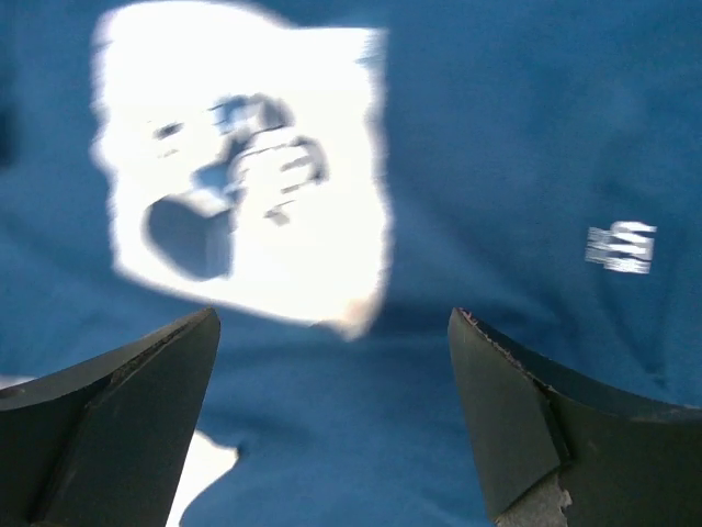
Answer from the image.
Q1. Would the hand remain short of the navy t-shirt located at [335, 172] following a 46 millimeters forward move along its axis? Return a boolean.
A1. True

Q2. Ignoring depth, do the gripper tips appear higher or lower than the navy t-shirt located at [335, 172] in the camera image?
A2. Lower

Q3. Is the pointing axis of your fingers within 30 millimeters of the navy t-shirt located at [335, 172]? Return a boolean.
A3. True

